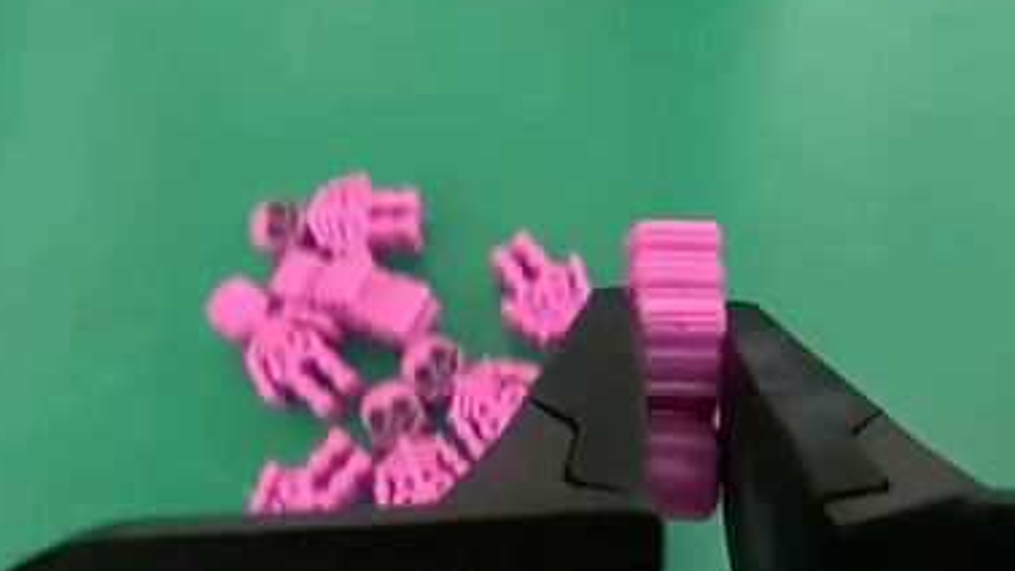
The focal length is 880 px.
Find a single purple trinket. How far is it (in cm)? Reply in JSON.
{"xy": [674, 354], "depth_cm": 9.7}
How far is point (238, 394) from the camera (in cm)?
17.7
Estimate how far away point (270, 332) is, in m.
0.173
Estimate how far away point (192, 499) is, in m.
0.167
